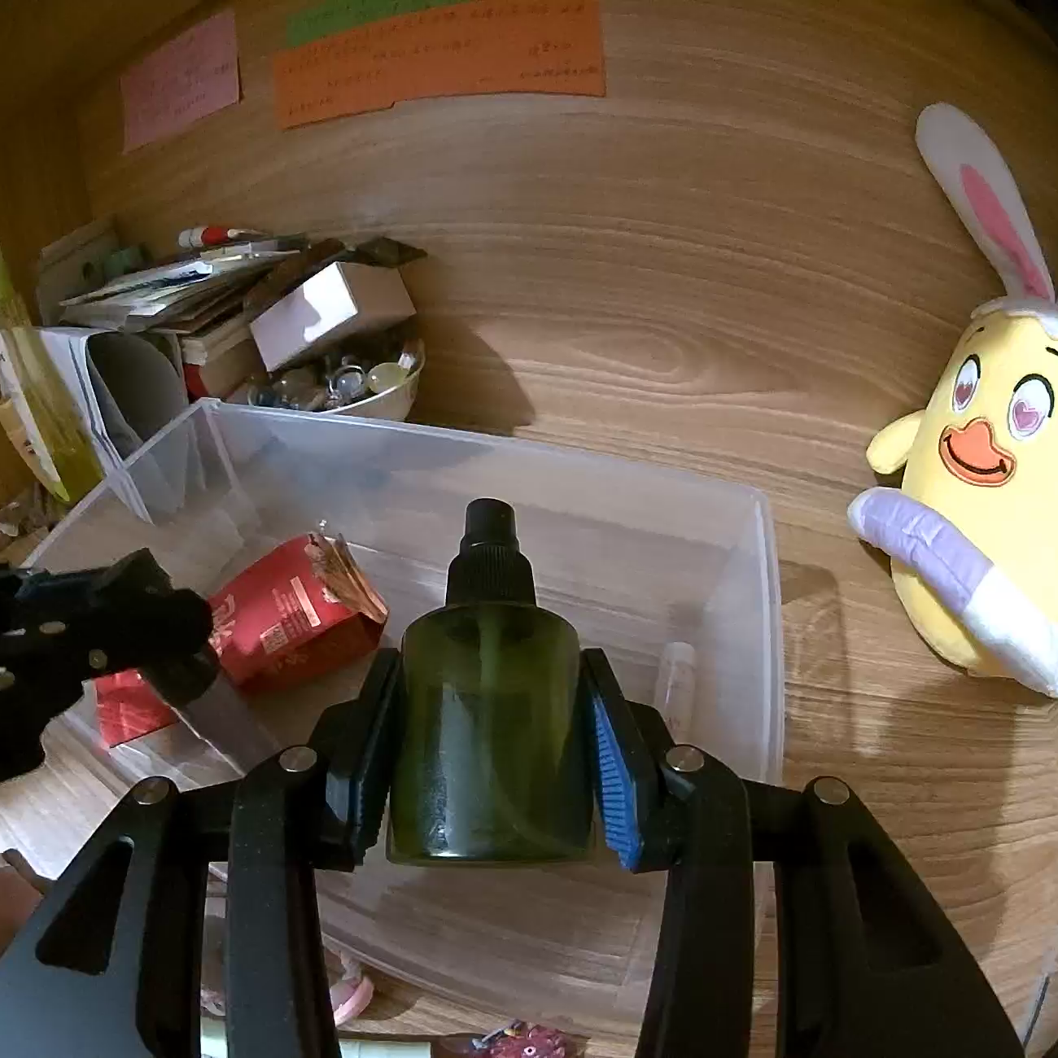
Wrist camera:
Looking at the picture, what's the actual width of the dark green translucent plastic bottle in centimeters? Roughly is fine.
Somewhere near 3 centimetres.
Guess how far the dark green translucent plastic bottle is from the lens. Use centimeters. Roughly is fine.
Somewhere near 8 centimetres.
